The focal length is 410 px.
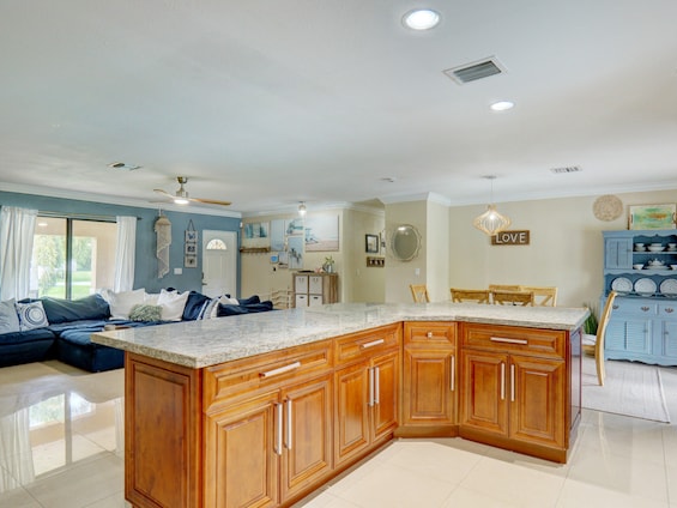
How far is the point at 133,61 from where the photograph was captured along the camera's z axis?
2379 millimetres

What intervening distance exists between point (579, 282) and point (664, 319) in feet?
3.99

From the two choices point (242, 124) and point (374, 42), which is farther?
point (242, 124)

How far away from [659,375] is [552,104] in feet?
12.6

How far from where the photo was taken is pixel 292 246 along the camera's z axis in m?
8.79

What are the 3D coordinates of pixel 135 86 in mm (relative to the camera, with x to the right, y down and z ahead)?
(-1309, -1084, 2721)

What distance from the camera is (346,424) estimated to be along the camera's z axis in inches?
101

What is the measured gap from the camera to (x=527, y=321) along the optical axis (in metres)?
2.75

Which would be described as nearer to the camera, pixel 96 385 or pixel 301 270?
pixel 96 385

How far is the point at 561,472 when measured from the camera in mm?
2560

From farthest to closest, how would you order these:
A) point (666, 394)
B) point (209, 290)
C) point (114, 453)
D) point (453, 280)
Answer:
point (209, 290), point (453, 280), point (666, 394), point (114, 453)

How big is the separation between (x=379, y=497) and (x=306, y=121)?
2.68m

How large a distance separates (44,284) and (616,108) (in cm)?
800

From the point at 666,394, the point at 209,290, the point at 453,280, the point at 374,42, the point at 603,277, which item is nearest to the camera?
the point at 374,42

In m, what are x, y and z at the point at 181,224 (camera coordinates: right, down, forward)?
(-3.17, -0.60, 8.48)

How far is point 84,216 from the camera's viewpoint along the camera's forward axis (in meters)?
7.19

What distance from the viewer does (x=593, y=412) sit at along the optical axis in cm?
357

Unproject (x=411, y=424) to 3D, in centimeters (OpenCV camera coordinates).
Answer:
(55, 128, 306)

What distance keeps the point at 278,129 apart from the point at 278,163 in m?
1.21

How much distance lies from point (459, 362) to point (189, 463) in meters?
1.97

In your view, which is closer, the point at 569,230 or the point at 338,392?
the point at 338,392

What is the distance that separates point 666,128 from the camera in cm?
333

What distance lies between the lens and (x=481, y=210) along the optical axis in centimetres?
705
